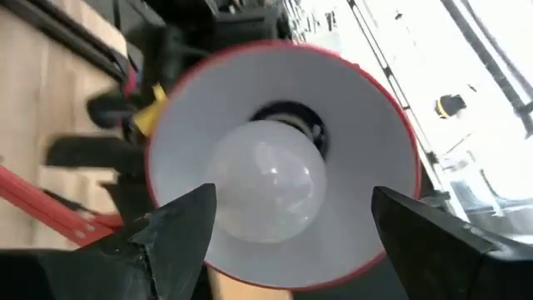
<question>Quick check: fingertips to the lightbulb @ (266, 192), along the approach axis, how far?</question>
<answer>About 9mm.</answer>
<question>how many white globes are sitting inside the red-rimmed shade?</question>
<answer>There is one white globe inside it.</answer>
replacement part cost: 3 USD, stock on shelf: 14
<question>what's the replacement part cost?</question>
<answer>The replacement part costs 3 USD.</answer>
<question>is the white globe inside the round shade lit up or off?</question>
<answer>It looks off.</answer>
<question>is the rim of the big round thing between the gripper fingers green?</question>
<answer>No, the rim is red.</answer>
